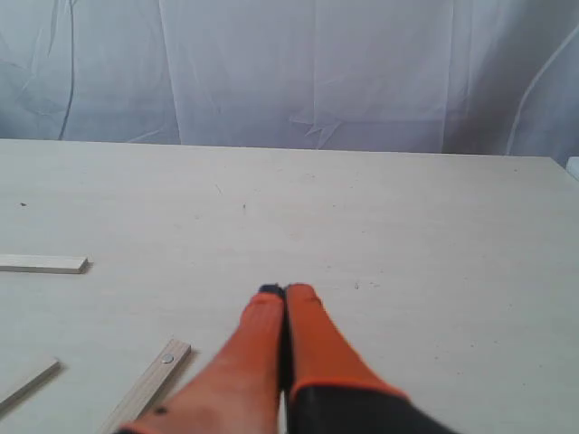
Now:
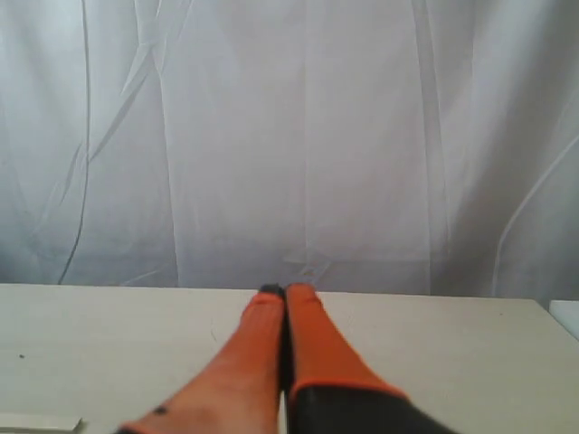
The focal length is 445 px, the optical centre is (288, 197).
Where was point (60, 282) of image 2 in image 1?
[60, 137]
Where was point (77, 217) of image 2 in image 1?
[67, 70]
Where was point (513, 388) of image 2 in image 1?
[522, 238]
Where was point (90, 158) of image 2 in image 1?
[73, 0]
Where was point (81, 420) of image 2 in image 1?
[87, 261]
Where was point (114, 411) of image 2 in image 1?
[120, 253]
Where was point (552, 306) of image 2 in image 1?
[570, 163]
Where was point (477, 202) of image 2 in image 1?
[504, 53]
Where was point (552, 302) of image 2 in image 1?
[571, 158]
